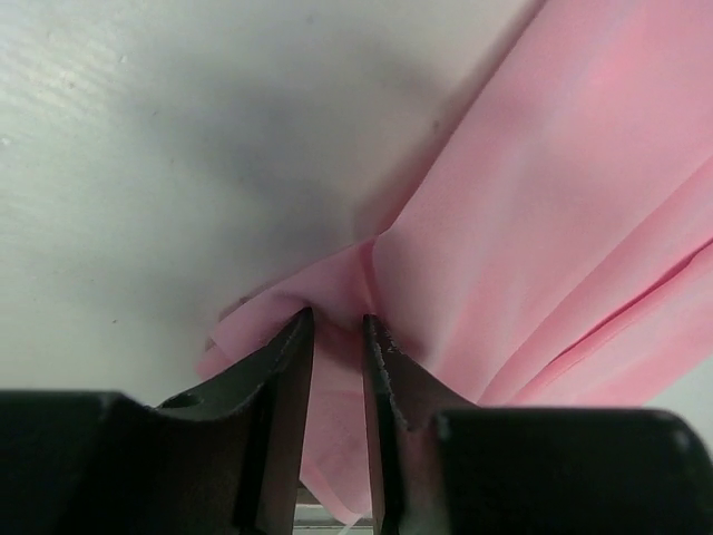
The gap between the jaw tips and the pink cloth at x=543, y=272 is about three inches.
